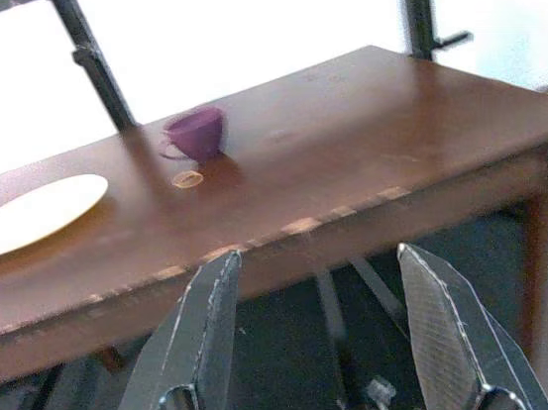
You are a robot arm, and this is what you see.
- Estimate the distance from the camera to the surface at (x=323, y=68). Roughly is fine.
- 0.86 meters.
- Give me the range from the camera to the surface at (x=371, y=146). Roughly is fine.
- 0.46 meters.
- Quick sanity check: the surface at (x=411, y=194) more than 0.8 meters out from the camera? Answer yes or no.
- No.
- What distance separates the surface at (x=308, y=69) from the camera? Roughly is fine.
- 0.89 meters.
- please estimate depth for the surface at (x=534, y=314)
Roughly is fine.
- 0.51 meters.
- What is the depth value of the surface at (x=19, y=343)? Roughly is fine.
- 0.39 meters.
